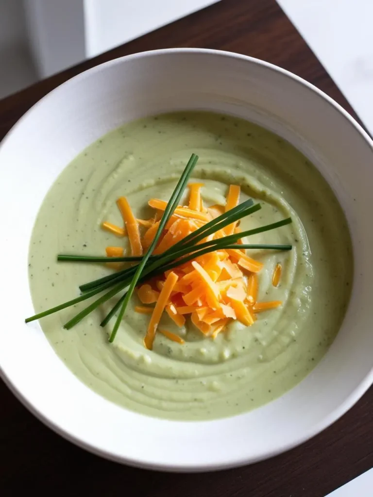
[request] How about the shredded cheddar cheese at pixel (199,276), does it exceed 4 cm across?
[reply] Yep
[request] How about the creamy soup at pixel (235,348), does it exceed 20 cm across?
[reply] Nope
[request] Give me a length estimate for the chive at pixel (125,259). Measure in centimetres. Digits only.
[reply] 9.2
